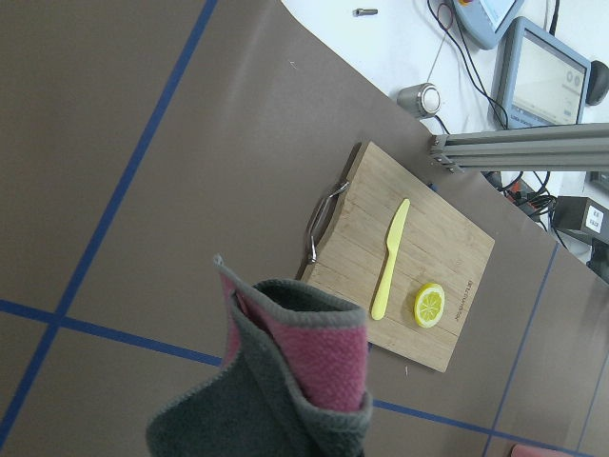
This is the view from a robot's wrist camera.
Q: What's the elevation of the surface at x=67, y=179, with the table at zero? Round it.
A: Approx. 0 inches
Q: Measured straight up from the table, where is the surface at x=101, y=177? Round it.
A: Approx. 0 inches
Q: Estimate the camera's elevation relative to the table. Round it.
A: Approx. 18 inches
